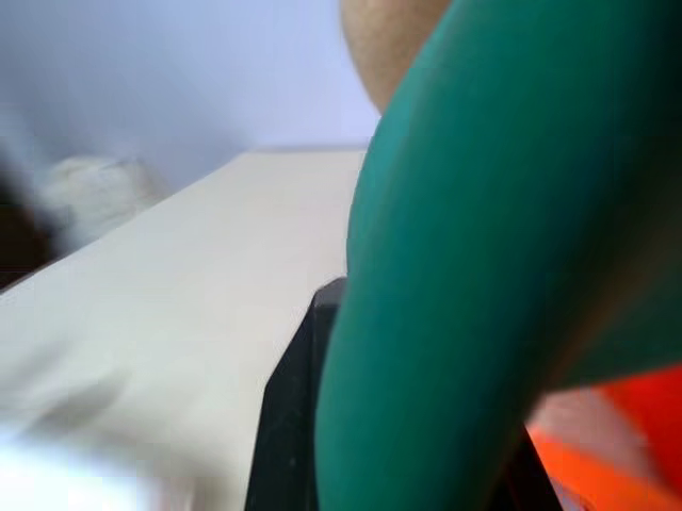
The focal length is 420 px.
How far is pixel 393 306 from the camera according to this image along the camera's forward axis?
0.056 m

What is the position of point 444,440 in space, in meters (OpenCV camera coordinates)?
(0.015, 0.025, 0.056)

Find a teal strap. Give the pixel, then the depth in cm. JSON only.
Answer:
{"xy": [448, 245], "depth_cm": 4.7}

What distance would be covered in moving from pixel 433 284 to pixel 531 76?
0.025 meters

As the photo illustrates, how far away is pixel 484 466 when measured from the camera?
2.34 inches

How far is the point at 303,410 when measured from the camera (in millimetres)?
66

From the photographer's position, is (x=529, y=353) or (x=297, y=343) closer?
(x=529, y=353)

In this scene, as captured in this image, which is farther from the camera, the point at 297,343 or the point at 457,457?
the point at 297,343

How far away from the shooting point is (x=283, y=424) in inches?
2.57

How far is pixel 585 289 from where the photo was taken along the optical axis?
4.9 cm

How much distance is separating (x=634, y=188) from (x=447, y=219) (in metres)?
0.020

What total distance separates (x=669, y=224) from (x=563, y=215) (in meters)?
0.019

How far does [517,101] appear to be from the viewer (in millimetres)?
42

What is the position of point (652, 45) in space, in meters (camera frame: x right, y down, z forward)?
(0.031, -0.021, 0.041)

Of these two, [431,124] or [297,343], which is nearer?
[431,124]

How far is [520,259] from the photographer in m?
0.044

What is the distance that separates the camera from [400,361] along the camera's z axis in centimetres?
5.5
